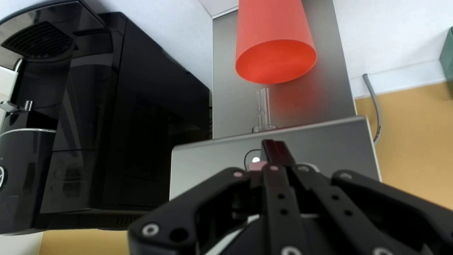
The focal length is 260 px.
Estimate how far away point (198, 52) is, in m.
0.531
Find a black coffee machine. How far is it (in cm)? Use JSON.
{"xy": [107, 103], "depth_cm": 37.6}
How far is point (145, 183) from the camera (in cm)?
42.1
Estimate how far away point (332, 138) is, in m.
0.201
